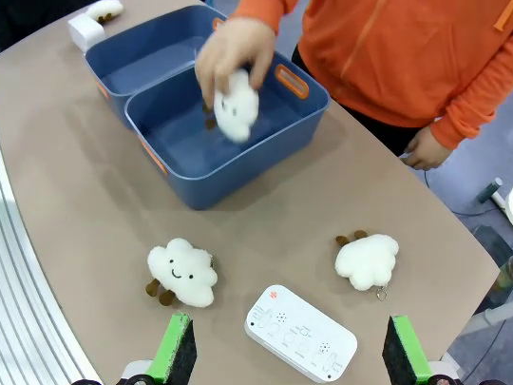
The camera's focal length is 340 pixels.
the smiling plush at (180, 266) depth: 42.4 centimetres
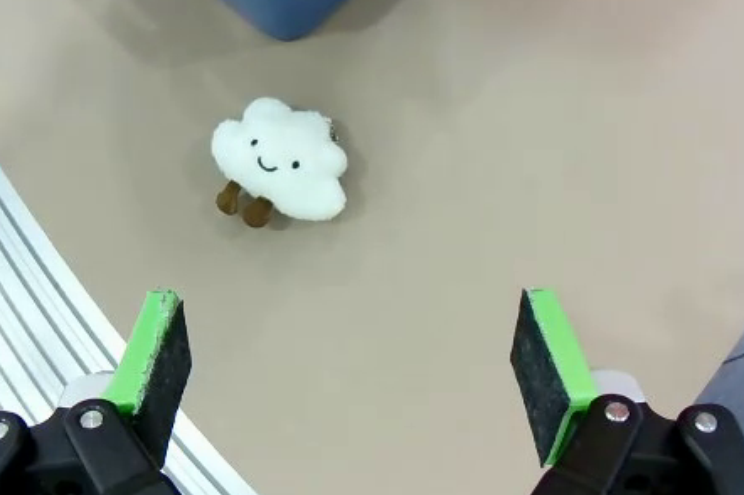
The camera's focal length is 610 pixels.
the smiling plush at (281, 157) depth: 40.2 centimetres
